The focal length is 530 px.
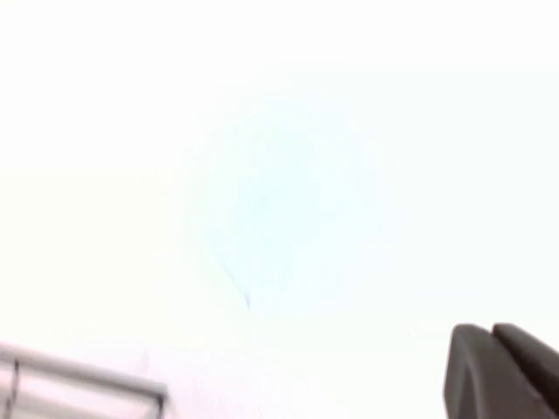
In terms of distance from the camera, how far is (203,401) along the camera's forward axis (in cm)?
68.2

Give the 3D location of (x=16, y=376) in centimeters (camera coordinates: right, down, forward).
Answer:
(-33.5, 20.0, 68.6)

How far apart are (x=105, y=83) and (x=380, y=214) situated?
389 mm

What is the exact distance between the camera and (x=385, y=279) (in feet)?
2.217

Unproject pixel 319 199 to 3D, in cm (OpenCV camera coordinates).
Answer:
(5.4, -2.8, 67.8)

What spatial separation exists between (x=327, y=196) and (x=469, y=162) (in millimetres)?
183

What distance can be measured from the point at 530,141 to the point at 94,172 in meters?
0.551

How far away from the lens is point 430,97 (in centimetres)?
67.3

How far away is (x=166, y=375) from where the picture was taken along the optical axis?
2.240 ft

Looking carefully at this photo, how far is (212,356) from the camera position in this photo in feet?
2.233

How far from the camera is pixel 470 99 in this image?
0.671m

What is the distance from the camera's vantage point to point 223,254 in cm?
67.9

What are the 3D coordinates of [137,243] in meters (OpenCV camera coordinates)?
(-0.179, 0.030, 0.680)

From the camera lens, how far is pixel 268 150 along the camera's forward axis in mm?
678

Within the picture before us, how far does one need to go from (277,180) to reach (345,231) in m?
0.110

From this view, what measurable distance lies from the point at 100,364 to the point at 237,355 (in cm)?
17.6

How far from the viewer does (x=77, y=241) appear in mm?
682

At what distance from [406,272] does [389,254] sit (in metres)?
0.032
